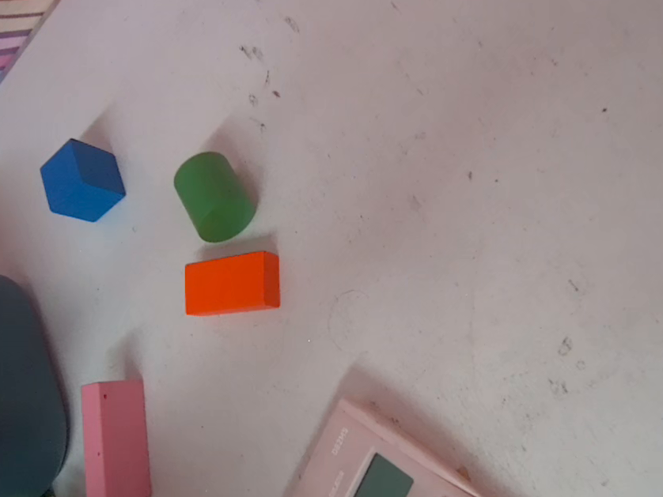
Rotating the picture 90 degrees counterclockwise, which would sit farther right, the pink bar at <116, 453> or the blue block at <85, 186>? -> the pink bar
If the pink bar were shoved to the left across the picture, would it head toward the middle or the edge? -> the edge
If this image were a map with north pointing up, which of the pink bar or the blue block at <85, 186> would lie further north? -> the blue block
